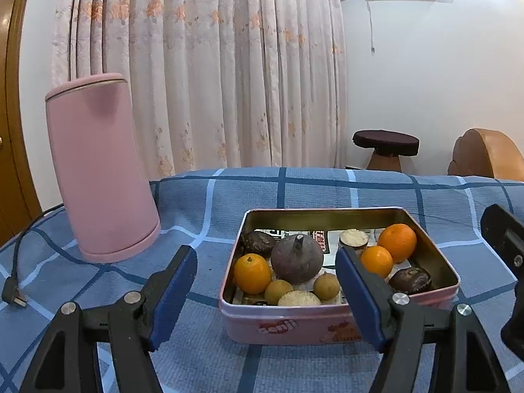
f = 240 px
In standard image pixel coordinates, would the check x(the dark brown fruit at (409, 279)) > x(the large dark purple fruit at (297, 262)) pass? Yes.
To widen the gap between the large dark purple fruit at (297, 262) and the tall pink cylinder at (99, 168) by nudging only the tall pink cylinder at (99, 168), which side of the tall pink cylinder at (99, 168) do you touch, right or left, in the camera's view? Right.
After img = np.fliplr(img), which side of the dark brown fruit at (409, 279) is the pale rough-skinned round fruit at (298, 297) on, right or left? Right.
